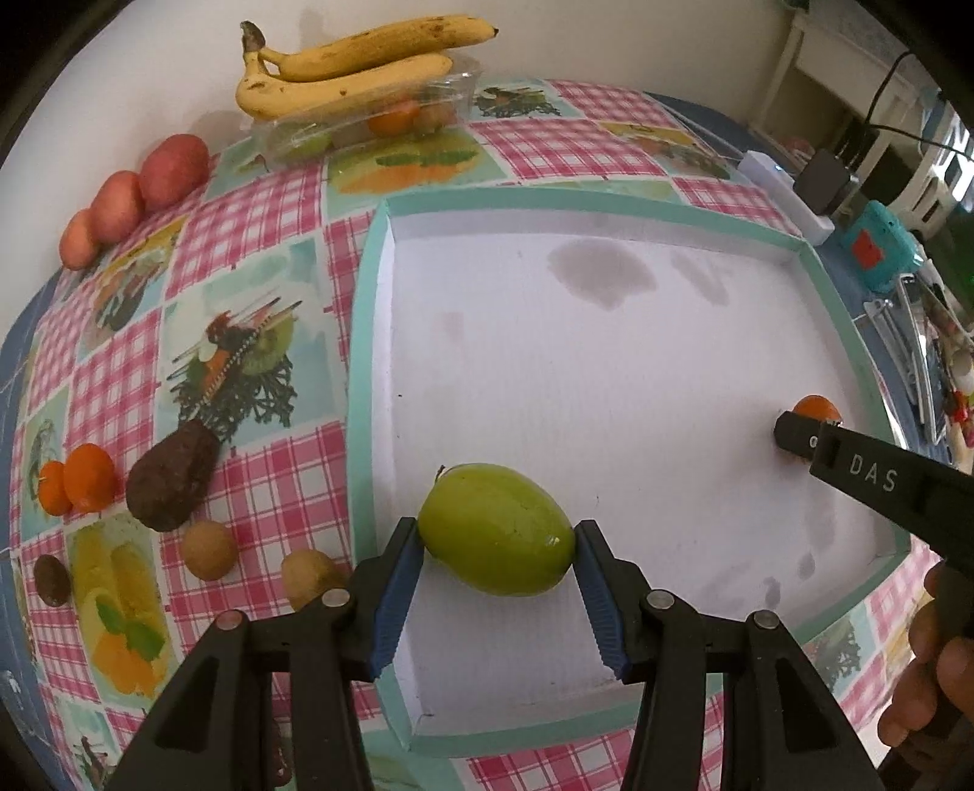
the green fruit aperture needed (centimeters)	4.7
camera proximity the white tray vs the green fruit	green fruit
depth reading for the checked table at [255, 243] (centimeters)	17.7
range the checked table to the white tray at [609, 201] (centimeters)	21.1
